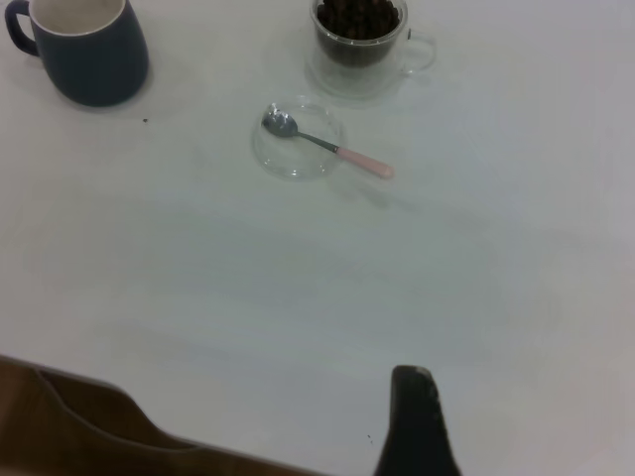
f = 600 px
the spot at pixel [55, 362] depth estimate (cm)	45
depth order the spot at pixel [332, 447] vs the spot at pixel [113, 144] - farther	spot at pixel [113, 144]
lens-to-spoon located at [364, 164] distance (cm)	55
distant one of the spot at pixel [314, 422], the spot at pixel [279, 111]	spot at pixel [279, 111]
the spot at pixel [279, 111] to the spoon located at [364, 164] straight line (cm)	10
